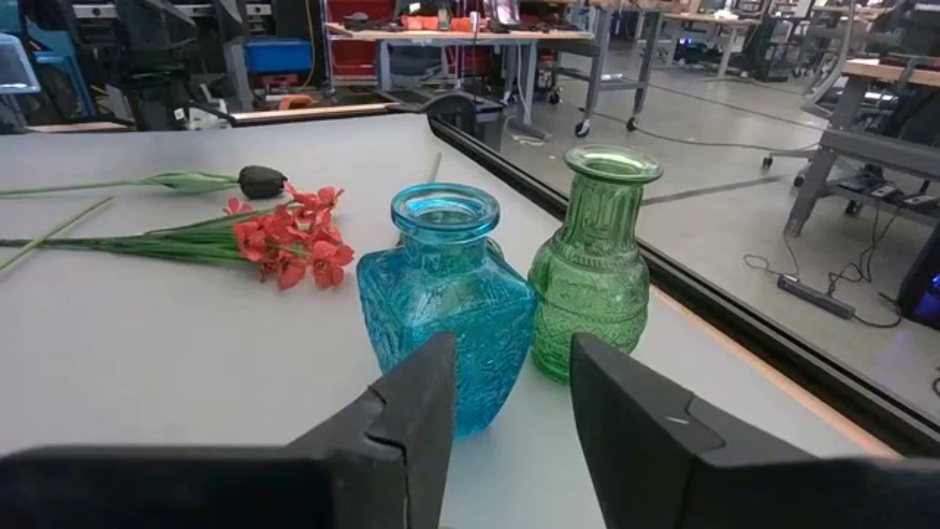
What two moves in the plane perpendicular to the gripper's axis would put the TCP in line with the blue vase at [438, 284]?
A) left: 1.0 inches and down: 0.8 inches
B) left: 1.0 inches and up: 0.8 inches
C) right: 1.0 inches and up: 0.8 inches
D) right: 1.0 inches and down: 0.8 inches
A

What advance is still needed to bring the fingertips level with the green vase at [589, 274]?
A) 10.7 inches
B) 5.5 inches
B

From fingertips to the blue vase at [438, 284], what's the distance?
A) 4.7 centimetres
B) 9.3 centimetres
B

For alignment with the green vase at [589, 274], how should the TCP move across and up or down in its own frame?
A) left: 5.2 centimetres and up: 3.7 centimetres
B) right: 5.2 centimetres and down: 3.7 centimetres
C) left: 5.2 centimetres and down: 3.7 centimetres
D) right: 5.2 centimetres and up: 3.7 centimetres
B

